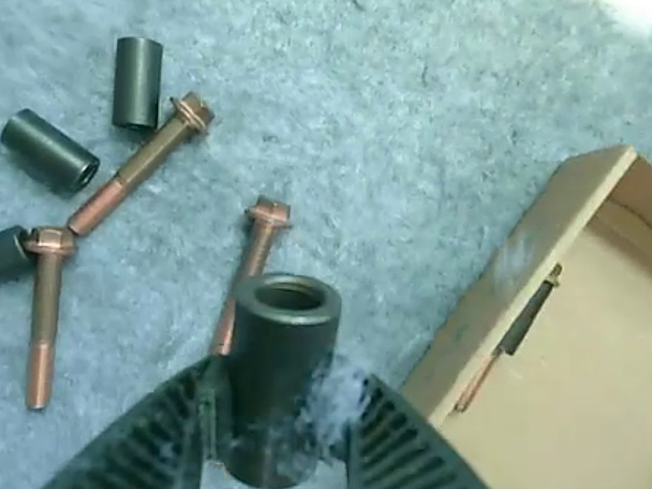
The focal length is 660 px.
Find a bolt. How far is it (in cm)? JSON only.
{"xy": [52, 243], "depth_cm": 25.8}
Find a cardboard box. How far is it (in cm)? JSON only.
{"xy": [632, 382], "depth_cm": 29.2}
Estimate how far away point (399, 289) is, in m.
0.28
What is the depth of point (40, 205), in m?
0.27
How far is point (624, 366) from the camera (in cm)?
29.2
